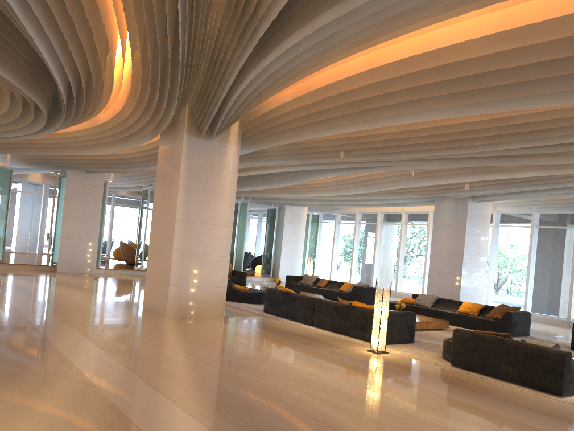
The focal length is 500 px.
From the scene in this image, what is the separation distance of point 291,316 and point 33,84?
6340 mm

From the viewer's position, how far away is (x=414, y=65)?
20.5 ft

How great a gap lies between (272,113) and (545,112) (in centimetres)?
443

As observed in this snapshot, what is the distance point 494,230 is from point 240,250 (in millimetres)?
10562

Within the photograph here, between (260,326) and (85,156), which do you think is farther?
(85,156)

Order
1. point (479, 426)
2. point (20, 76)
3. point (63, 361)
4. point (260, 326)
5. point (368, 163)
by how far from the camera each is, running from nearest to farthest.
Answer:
point (479, 426) → point (63, 361) → point (20, 76) → point (260, 326) → point (368, 163)

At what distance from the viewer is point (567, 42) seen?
516 centimetres

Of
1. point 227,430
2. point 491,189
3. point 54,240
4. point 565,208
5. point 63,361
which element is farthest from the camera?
point 54,240

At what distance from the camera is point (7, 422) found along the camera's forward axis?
12.6 feet

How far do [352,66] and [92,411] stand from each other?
514 cm

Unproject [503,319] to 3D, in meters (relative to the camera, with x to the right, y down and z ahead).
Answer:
(4.94, 2.36, 11.25)

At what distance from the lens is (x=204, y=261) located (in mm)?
10068

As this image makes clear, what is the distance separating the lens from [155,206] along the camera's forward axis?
35.0ft

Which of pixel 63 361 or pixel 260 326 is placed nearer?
pixel 63 361

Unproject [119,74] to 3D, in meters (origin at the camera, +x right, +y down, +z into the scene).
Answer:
(-3.07, -2.59, 9.57)

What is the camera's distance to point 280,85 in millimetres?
7407

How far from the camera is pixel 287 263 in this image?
22974mm

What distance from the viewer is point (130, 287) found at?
47.7 feet

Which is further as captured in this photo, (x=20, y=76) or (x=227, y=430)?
(x=20, y=76)

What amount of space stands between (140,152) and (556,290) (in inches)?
517

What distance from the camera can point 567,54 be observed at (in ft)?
16.9

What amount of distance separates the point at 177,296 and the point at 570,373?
6.75 m

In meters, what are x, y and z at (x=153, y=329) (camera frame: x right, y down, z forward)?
(-2.19, 1.88, 8.26)
